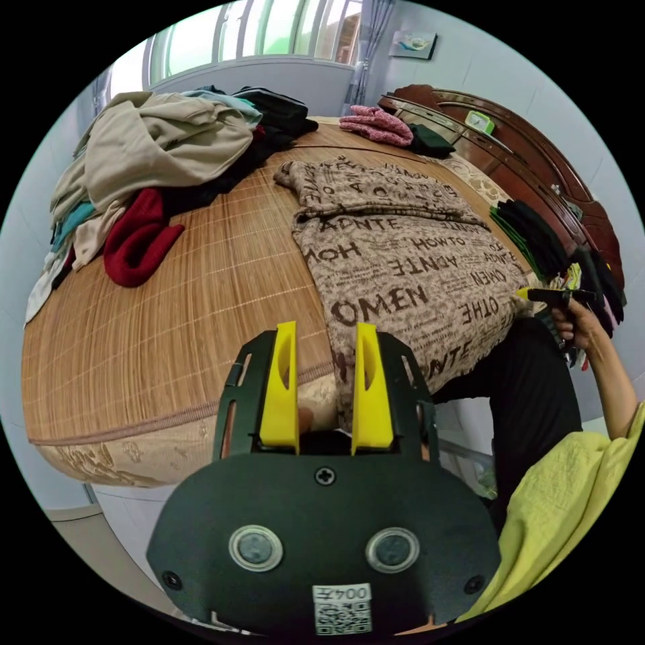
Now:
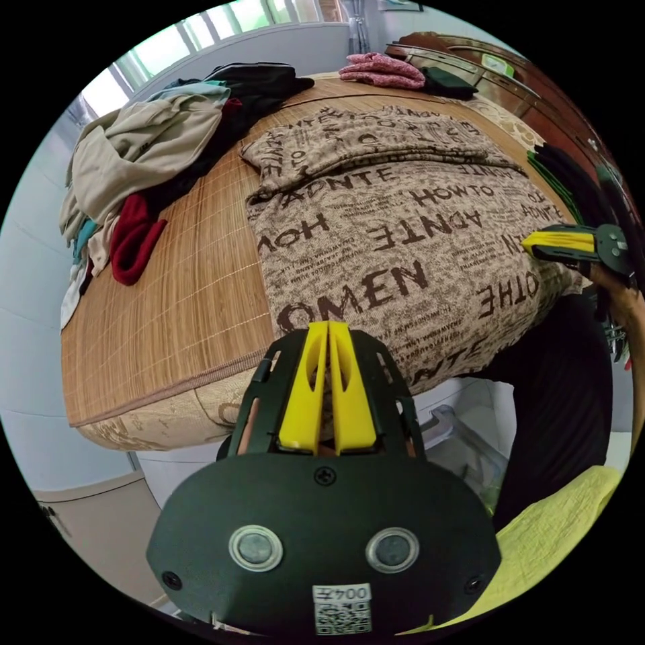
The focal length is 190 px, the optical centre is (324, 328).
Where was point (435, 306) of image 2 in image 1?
[433, 314]
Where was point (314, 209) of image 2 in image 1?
[346, 238]
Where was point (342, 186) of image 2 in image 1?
[364, 227]
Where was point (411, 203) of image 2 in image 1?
[412, 247]
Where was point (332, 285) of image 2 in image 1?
[368, 292]
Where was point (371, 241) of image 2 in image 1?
[390, 269]
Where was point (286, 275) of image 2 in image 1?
[332, 280]
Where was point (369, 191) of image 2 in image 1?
[384, 234]
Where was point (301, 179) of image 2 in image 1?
[338, 210]
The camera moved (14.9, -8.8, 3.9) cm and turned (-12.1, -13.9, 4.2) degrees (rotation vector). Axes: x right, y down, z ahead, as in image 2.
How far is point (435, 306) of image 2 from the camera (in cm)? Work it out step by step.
Same point in image 1: (433, 314)
Lens distortion: too large to triangulate
Depth by eye ≈ 24.4 cm
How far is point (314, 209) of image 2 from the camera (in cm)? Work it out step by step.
Same point in image 1: (346, 238)
Lens distortion: too large to triangulate
Depth by eye ≈ 31.0 cm
